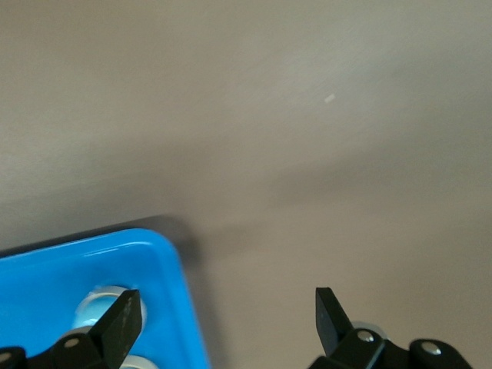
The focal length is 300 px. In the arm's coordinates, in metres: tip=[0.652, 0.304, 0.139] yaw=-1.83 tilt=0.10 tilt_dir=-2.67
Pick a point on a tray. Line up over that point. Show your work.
Tray: at (165, 265)
Where the gripper would land: (226, 217)
Error right in the picture ≈ -0.057 m
Error up in the picture ≈ -0.035 m
Picture right, in the arm's axes = (cos(yaw), sin(yaw)) = (cos(-1.83), sin(-1.83)) = (-0.256, -0.967)
Picture up, in the arm's axes = (-sin(yaw), cos(yaw)) = (0.967, -0.256)
Move = error right × picture right + error up × picture up = -0.057 × (-0.256, -0.967) + (-0.035) × (0.967, -0.256) = (-0.019, 0.064) m
Goal = tip + move = (0.652, 0.304) + (-0.019, 0.064) = (0.633, 0.368) m
Length of the move = √((-0.019)² + 0.064²) = 0.067 m
Lined up before moving (within 0.02 m)? 0.067 ≥ 0.02, so no
